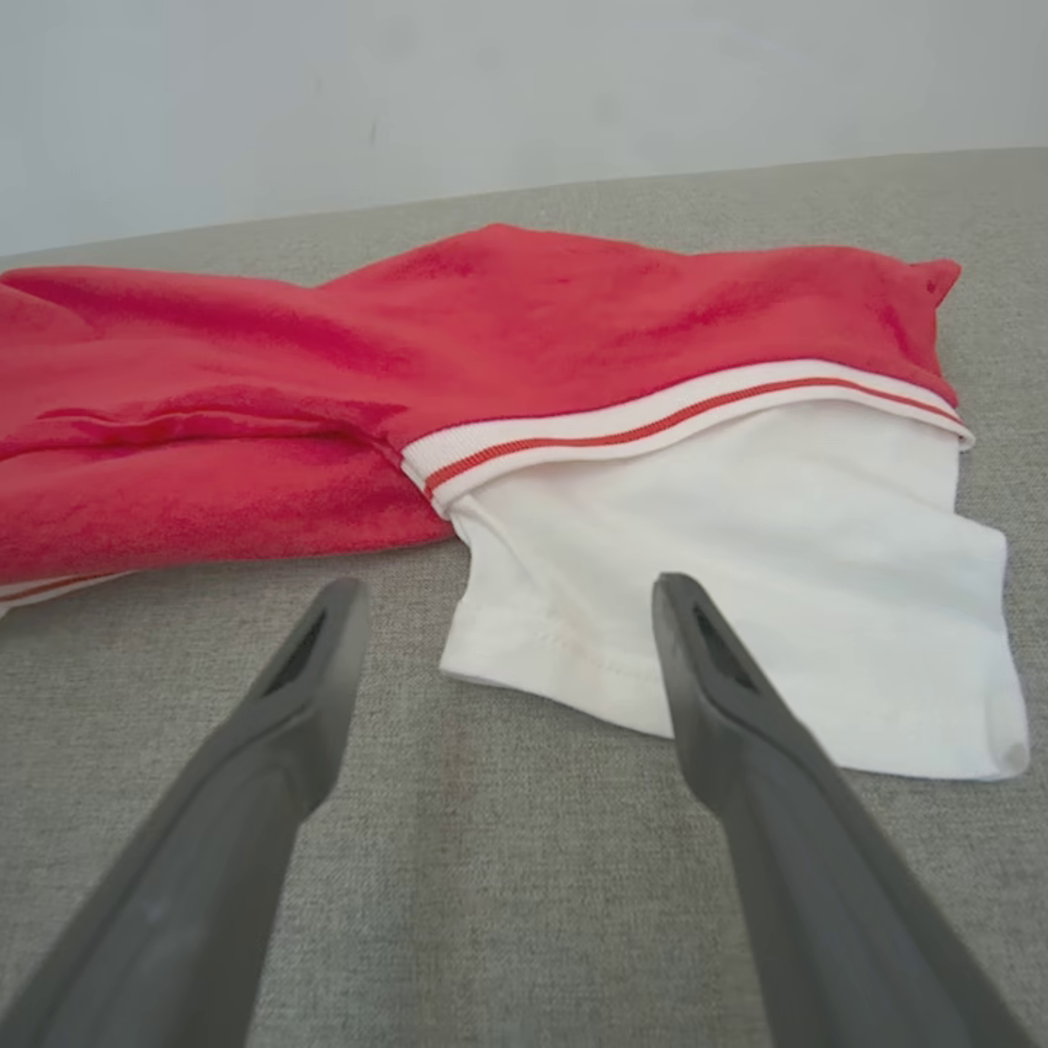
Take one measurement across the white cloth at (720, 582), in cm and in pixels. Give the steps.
Physical span ≈ 12.7 cm
Opposite edges: (471, 573), (1002, 593)
Span in pixels = sqrt((1002 - 471)^2 + (593 - 573)^2) = 531 px
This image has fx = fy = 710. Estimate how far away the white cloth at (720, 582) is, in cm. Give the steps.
Distance = focal length * physical span / span in pixels = 710 * 12.7 / 531 = 17.0 cm
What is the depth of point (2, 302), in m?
0.283
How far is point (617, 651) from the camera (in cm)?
16.9
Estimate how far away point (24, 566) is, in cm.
17.1
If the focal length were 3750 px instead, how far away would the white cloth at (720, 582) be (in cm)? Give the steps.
Distance = focal length * physical span / span in pixels = 3750 * 12.7 / 531 = 89.7 cm
